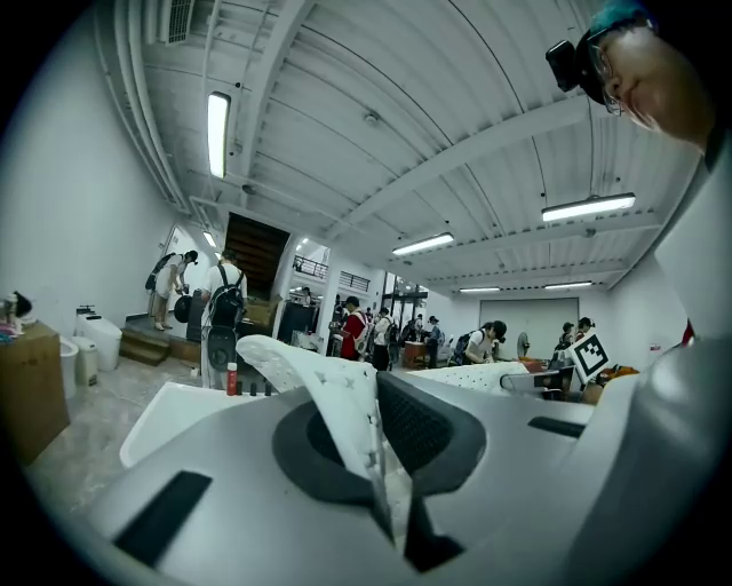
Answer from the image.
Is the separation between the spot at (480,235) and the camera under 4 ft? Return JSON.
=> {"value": false}
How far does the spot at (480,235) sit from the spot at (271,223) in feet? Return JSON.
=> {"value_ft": 12.4}
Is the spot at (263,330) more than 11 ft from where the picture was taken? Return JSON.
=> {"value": false}
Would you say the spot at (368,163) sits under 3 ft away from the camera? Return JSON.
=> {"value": false}
